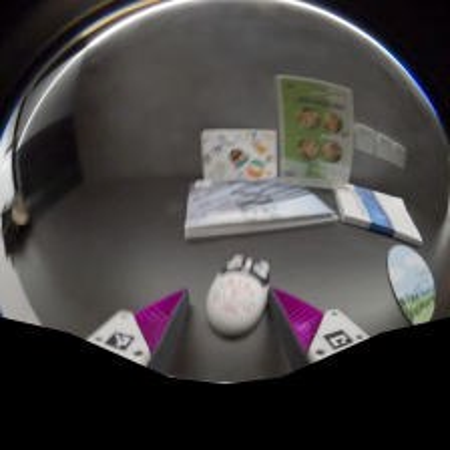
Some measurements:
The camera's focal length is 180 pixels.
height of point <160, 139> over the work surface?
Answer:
5.3 in
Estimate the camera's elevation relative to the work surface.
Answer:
7.3 in
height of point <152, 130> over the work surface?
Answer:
6.8 in
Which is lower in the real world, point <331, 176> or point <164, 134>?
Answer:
point <331, 176>
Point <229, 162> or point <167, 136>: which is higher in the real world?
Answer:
point <167, 136>
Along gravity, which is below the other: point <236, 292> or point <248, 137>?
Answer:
point <236, 292>
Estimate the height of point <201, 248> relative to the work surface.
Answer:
0.0 in
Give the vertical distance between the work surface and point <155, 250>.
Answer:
0.0 in
